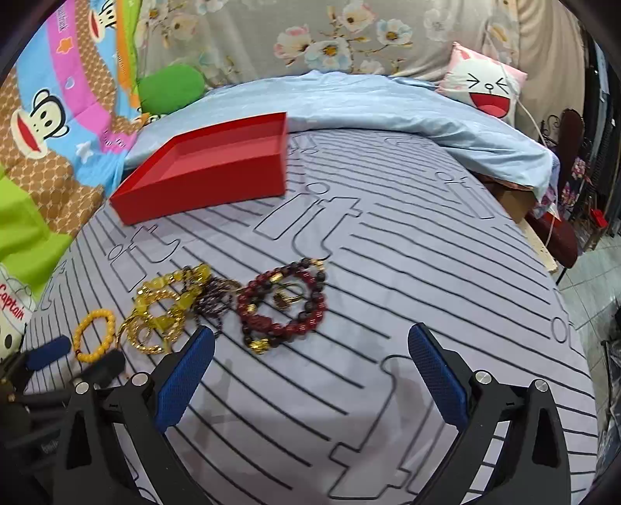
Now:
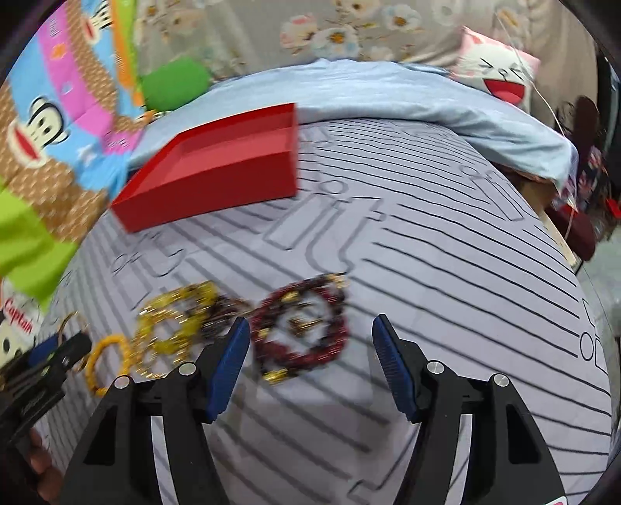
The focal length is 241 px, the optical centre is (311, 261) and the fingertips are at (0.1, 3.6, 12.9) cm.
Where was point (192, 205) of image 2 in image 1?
[187, 201]
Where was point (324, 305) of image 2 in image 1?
[306, 285]
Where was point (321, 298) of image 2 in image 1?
[303, 279]
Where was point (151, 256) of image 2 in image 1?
[148, 246]
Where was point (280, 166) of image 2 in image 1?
[269, 168]
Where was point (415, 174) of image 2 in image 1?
[392, 178]
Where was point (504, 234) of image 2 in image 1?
[473, 229]
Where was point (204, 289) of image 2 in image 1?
[198, 271]
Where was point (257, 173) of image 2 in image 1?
[249, 172]
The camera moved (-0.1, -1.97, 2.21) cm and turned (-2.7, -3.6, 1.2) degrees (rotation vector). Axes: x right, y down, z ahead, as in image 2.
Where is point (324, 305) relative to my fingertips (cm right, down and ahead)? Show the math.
Match in image 1: (306, 285)
Lens distortion: small
Without the rotation = (306, 285) rotated by (2.7, 3.6, -1.2) degrees = (322, 274)
Parallax in y = 274 - 305 = -31 px
Pixels from centre = 274 - 261 = 13 px
Depth = (focal length * move down - pixels from centre * move ahead) / parallax = (241 * (-1.97) - 13 * 2.21) / (-31) = (-474.77 - 28.73) / (-31) = -503.5 / (-31) = 16.2 cm
Right of the camera = (x - centre x) * depth / focal length = (324 - 311) * 16.2 / 241 = 0.9 cm
Down from the camera = (y - centre y) * depth / focal length = (305 - 261) * 16.2 / 241 = 3.0 cm
Offset = (right, down, depth) - fingertips = (0.9, 3.0, 16.2) - (0.1, 3.6, 12.9) = (0.8, -0.6, 3.3) cm
Would the fingertips close on that exact spot? no
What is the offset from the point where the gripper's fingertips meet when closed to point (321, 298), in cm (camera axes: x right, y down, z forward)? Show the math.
Match in image 1: (303, 279)
Lens distortion: small
Without the rotation = (303, 279) rotated by (2.7, 3.6, -1.2) degrees = (318, 268)
Parallax in y = 268 - 298 = -30 px
Pixels from centre = 268 - 261 = 7 px
Depth = (focal length * move down - pixels from centre * move ahead) / parallax = (241 * (-1.97) - 7 * 2.21) / (-30) = (-474.77 - 15.47) / (-30) = -490.24 / (-30) = 16.3 cm
Right of the camera = (x - centre x) * depth / focal length = (321 - 311) * 16.3 / 241 = 0.7 cm
Down from the camera = (y - centre y) * depth / focal length = (298 - 261) * 16.3 / 241 = 2.5 cm
Offset = (right, down, depth) - fingertips = (0.7, 2.5, 16.3) - (0.1, 3.6, 12.9) = (0.6, -1.1, 3.4) cm
Would the fingertips close on that exact spot? no
